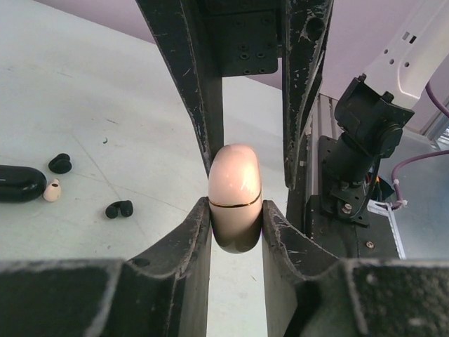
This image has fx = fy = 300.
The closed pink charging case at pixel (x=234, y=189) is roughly 22 mm across.
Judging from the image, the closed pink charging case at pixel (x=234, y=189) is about 48 mm long.
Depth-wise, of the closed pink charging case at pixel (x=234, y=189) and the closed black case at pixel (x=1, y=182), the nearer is the closed pink charging case.
